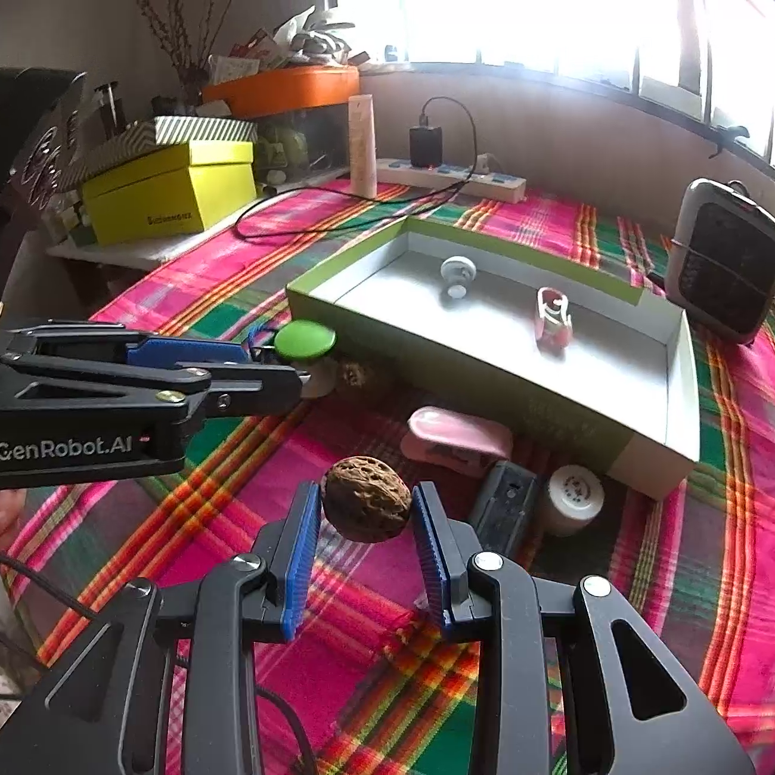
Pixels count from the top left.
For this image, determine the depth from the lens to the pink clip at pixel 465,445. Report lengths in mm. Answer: Roughly 145 mm.
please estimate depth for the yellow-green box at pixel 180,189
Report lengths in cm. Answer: Roughly 38 cm.
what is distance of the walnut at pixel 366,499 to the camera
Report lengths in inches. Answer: Roughly 4 in.
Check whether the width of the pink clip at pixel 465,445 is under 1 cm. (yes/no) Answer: No.
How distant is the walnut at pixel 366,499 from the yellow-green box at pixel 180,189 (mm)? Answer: Roughly 469 mm.
